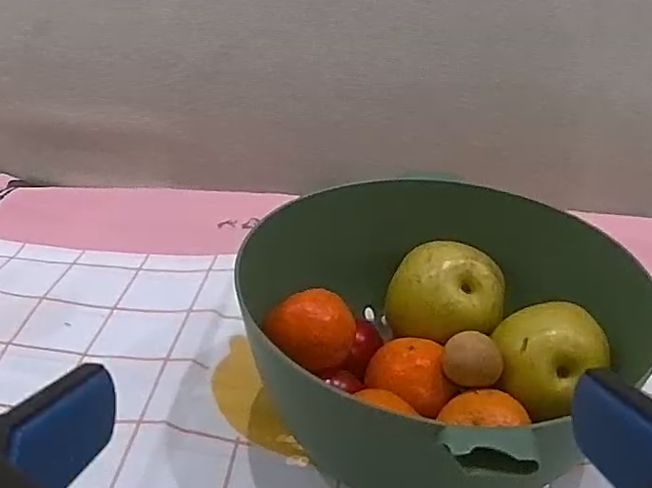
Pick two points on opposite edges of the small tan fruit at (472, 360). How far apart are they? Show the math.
Physical size ≈ 2.9 cm
Endpoints: (443, 360), (503, 360)
Apparent size = 503 − 443 = 60 px
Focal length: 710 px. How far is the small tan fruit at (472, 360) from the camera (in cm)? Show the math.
Depth = focal length × physical size / apparent size = 710 × 2.9 / 60 = 34.3 cm
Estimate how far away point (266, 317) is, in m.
0.334
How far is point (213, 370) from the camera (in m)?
0.389
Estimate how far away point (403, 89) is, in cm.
58.0
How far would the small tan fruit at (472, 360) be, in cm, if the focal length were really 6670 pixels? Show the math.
Depth = focal length × physical size / apparent size = 6670 × 2.9 / 60 = 322.4 cm
